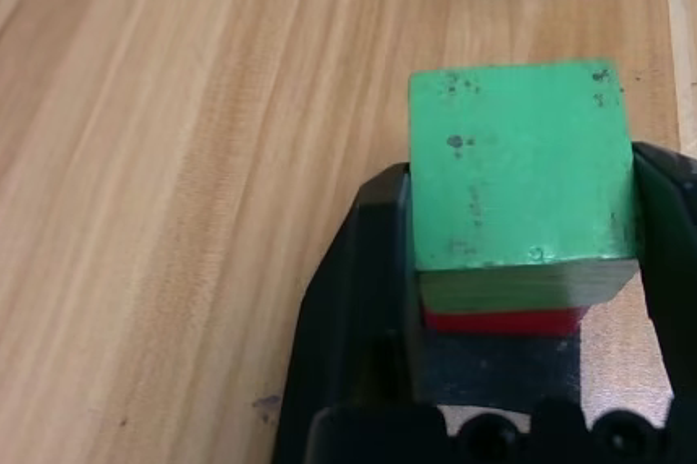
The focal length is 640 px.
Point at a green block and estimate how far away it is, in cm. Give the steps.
Position in the image: (522, 148)
Edge pixels: (413, 194), (633, 181)
Span in the image = sqrt((633 - 413)**2 + (194 - 181)**2) = 220 px
True span ~ 3.8 cm
Distance = focal length * true span / span in the image = 640 * 3.8 / 220 = 11.1 cm
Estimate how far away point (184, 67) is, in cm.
22.3
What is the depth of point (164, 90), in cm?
21.9
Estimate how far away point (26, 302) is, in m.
0.183
